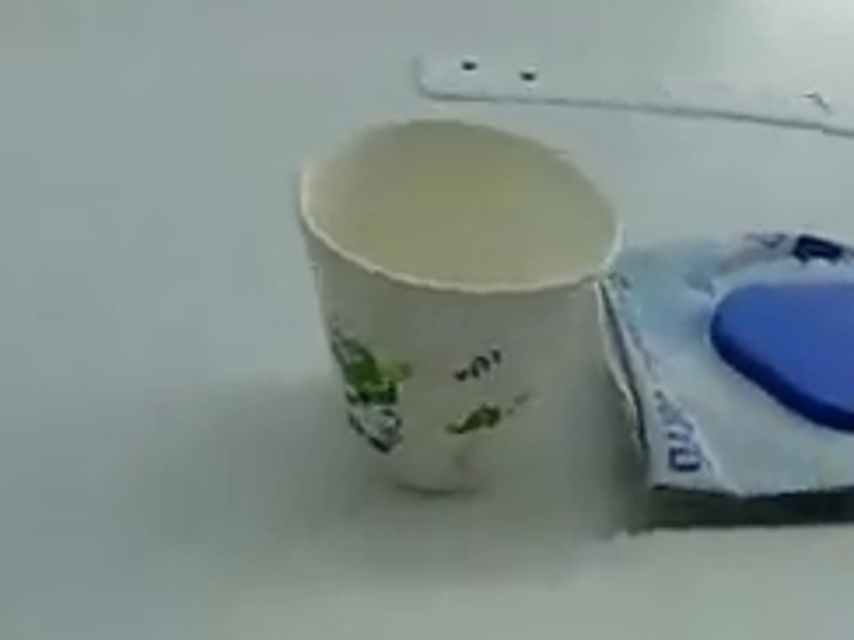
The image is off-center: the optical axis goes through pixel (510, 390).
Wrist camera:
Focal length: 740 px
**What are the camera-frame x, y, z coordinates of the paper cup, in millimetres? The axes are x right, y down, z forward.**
(-11, -13, 145)

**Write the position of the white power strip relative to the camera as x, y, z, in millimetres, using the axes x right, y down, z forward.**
(77, -157, 400)

